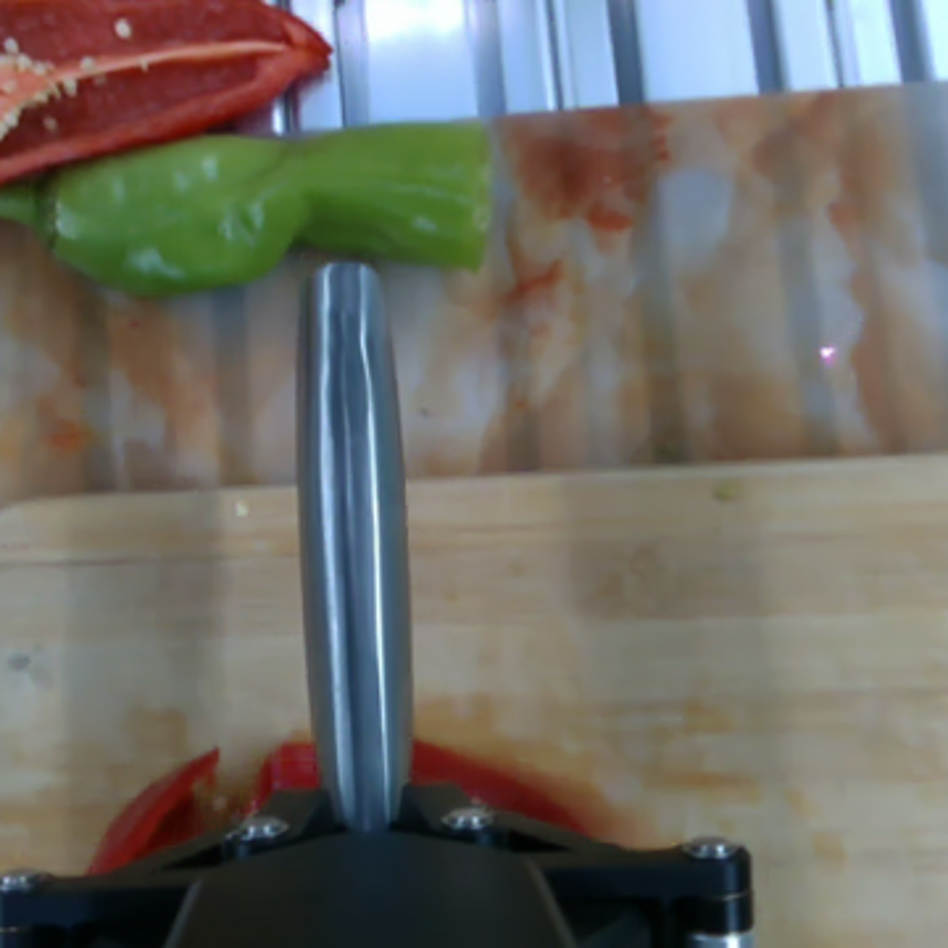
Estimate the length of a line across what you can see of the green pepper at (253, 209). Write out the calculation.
Actual size: about 12.3 cm
Endpoints: (34, 229), (488, 189)
Apparent size = sqrt((488 - 34)^2 + (229 - 189)^2) = 456 px
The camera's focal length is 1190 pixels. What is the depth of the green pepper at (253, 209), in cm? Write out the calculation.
Depth = focal length * actual size / apparent size = 1190 * 12.3 / 456 = 32.1 cm
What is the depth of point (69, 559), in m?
0.316
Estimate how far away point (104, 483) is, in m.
0.337
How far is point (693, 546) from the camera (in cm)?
30.6
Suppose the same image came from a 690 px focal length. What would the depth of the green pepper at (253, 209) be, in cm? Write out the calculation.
Depth = focal length * actual size / apparent size = 690 * 12.3 / 456 = 18.6 cm
